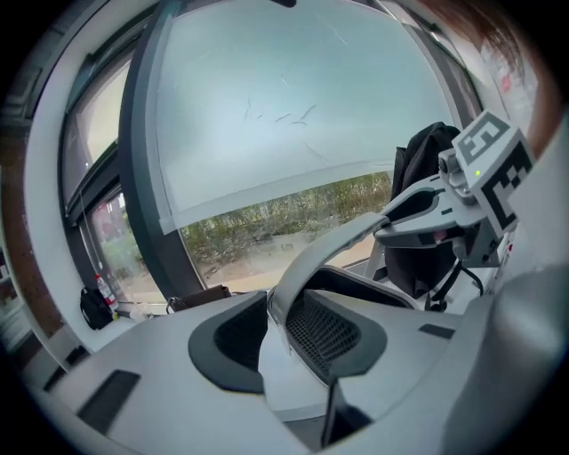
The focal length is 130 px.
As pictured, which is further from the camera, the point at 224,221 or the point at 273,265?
the point at 273,265

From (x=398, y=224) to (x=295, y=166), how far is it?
0.315 meters

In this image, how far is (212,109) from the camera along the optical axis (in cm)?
30.4

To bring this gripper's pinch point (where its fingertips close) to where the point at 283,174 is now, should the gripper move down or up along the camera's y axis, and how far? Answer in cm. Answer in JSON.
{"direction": "up", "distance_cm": 20.3}

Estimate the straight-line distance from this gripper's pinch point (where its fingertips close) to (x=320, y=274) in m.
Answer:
0.210

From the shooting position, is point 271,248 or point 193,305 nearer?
point 193,305

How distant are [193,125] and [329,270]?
1.858 feet

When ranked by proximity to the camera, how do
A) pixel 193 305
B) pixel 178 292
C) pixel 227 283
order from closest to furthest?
pixel 193 305 → pixel 178 292 → pixel 227 283

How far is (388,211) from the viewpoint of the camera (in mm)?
158

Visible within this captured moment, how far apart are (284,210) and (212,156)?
0.276 m

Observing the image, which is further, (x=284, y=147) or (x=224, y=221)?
(x=224, y=221)

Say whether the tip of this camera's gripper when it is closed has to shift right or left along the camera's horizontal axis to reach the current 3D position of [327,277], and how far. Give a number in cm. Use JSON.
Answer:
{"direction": "right", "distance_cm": 8.7}

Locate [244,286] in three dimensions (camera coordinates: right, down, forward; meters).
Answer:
(-0.157, 0.229, 0.472)

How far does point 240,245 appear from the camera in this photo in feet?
1.425

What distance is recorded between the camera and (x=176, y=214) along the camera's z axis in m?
0.367

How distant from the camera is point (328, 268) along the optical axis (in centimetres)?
29.1

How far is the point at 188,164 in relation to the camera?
1.111 feet

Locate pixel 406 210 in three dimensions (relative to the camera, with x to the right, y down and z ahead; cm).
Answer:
(16.6, -2.2, 14.9)

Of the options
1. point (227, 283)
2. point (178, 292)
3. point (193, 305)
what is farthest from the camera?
point (227, 283)

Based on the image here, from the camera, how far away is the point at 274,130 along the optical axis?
13.38 inches

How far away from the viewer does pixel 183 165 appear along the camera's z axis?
0.337m

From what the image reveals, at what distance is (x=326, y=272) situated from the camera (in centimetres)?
29.0

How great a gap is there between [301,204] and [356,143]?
27.5cm

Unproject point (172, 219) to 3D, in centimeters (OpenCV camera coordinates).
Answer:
(-37.4, -2.3, 36.2)

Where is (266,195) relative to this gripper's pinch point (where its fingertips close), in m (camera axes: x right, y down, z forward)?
(-0.067, -0.145, 0.273)

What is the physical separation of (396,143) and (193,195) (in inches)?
29.29

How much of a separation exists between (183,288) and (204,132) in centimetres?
48.8
